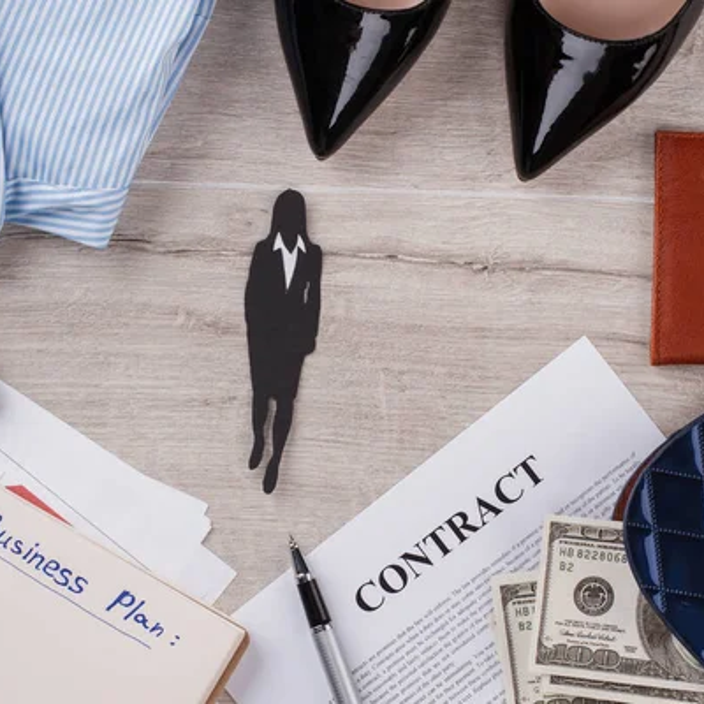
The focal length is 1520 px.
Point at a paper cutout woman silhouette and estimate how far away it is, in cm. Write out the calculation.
Location: (280, 324)
Endpoints: (266, 490), (294, 190)
Size in pixels = √((294 − 266)² + (490 − 190)²) = 301 px
Real size ≈ 13.3 cm
Distance = focal length × real size ÷ size in pixels = 1520 × 13.3 ÷ 301 = 67.2 cm
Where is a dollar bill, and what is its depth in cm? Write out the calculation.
Location: (604, 615)
Endpoints: (542, 535), (678, 690)
Size in pixels = √((678 − 542)² + (690 − 535)²) = 206 px
Real size ≈ 8.7 cm
Distance = focal length × real size ÷ size in pixels = 1520 × 8.7 ÷ 206 = 64.2 cm
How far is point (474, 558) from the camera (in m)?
0.669
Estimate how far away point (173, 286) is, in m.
0.674
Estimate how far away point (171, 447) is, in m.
0.674
